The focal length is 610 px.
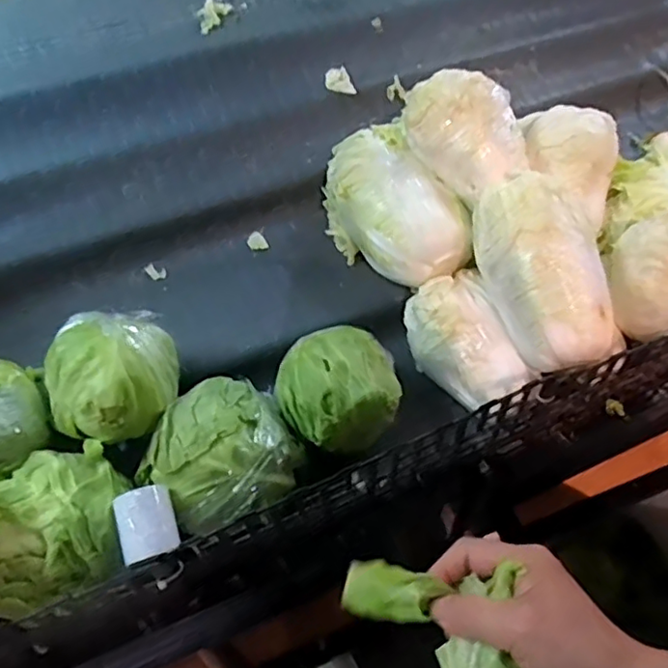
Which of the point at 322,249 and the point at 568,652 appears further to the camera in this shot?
the point at 322,249

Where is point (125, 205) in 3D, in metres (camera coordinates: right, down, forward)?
(-0.237, -0.147, 0.697)

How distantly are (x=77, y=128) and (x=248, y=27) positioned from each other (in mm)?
246

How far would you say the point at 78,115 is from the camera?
2.287 ft

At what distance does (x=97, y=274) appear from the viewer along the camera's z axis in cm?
68.1

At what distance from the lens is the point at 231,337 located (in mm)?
650

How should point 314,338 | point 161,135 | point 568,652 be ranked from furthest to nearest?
point 161,135
point 314,338
point 568,652

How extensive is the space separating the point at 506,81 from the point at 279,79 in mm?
304

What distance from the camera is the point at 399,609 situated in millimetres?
347

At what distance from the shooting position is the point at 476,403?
593 millimetres

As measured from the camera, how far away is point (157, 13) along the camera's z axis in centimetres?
78.8

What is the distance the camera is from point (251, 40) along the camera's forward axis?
750 millimetres

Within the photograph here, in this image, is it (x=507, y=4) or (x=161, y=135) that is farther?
(x=507, y=4)

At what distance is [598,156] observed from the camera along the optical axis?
62.4 centimetres

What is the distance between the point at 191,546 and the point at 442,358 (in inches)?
11.49

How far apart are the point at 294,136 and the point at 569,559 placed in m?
0.976

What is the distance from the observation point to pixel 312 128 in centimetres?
74.6

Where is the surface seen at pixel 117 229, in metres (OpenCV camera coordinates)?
(-0.244, -0.118, 0.687)

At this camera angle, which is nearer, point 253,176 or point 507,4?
point 253,176

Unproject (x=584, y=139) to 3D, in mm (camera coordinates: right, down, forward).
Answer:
(253, -196, 616)

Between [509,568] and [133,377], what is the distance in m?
0.328

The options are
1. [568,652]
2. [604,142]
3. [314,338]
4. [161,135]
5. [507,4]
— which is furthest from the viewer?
[507,4]

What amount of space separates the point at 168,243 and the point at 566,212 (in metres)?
0.431
